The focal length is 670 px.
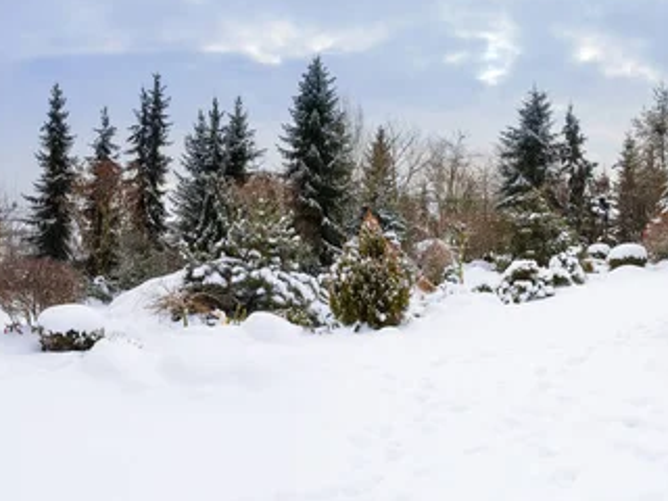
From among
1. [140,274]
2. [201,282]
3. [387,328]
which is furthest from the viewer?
[140,274]

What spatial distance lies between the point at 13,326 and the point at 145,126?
2326 centimetres

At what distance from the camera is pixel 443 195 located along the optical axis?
107 feet

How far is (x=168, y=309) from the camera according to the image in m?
10.7

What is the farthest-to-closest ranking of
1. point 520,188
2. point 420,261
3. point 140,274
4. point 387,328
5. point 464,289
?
point 520,188
point 140,274
point 420,261
point 464,289
point 387,328

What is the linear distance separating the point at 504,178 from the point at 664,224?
12143mm

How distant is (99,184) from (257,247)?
17.5 metres

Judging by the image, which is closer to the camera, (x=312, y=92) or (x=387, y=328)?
(x=387, y=328)

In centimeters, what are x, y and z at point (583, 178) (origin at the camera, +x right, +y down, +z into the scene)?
(1103, -317, 2856)

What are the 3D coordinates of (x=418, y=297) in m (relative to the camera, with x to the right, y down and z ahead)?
(1.57, 0.87, 12.31)

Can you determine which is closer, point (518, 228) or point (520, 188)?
point (518, 228)

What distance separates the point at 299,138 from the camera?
2153 cm

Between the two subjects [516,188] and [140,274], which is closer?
[140,274]

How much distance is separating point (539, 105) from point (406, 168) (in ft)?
23.7

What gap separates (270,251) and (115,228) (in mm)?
16123

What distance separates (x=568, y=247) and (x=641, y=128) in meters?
19.2

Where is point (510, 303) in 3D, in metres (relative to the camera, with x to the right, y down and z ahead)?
(3.17, 0.96, 11.80)

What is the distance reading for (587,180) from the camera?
94.4 ft

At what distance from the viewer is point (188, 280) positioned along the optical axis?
441 inches

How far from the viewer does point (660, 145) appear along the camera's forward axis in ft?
100

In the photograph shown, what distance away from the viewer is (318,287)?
11.4 metres

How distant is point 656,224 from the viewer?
1673 centimetres

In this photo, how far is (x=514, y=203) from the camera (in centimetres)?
2544
